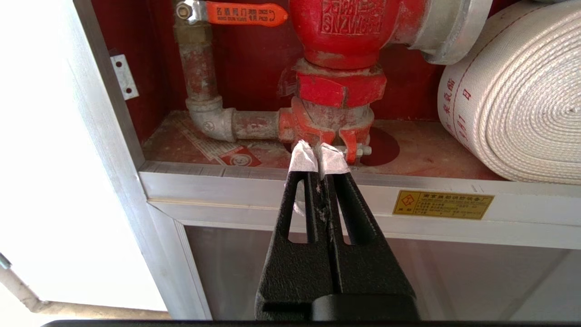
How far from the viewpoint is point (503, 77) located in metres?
0.26

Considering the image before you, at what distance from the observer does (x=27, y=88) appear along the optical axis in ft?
1.66

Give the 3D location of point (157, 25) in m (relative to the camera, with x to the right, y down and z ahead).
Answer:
(-0.165, -0.171, 0.356)

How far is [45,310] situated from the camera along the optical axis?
3.235ft

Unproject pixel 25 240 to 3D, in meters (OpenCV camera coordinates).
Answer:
(-0.716, 0.193, 0.785)

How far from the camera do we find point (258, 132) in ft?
1.12

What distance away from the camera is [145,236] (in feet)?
1.21

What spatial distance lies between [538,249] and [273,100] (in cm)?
35.9

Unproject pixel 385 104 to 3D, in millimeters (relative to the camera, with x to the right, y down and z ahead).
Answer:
(125, -86, 407)

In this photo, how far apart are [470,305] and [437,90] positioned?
30.4cm

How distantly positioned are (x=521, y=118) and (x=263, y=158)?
0.850 feet

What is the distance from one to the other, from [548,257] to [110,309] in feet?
3.78

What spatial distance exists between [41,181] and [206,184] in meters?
0.57

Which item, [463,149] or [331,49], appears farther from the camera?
[463,149]

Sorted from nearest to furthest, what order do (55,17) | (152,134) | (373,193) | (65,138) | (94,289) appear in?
(55,17)
(373,193)
(152,134)
(65,138)
(94,289)

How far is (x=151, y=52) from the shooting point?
356 millimetres

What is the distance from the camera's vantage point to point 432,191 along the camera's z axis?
11.40 inches

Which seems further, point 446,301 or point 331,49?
point 446,301

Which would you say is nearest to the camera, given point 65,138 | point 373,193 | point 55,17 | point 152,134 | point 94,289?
point 55,17

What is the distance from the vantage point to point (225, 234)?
35.3cm

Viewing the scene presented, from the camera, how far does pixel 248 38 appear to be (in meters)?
0.36

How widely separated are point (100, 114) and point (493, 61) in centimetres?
35.2

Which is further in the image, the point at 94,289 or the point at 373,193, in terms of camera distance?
the point at 94,289
